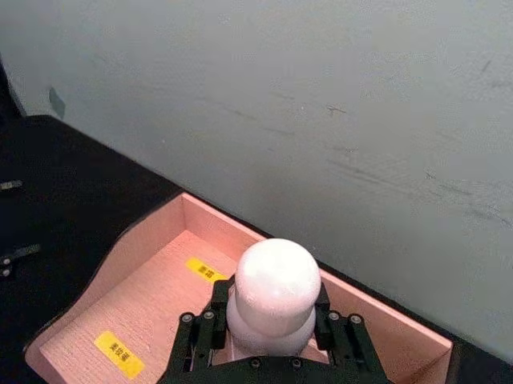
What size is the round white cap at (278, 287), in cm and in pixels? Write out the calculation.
Physical size: about 3.7 cm
Edges: (278, 239), (278, 335)
Size in pixels = 335 - 239 = 96 px
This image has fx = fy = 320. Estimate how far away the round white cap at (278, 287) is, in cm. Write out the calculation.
Distance = focal length * physical size / size in pixels = 320 * 3.7 / 96 = 12.3 cm
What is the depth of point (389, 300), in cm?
40.9
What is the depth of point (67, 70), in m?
0.580
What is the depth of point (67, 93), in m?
0.629
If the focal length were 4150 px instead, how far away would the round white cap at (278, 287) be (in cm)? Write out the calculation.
Distance = focal length * physical size / size in pixels = 4150 * 3.7 / 96 = 159.9 cm
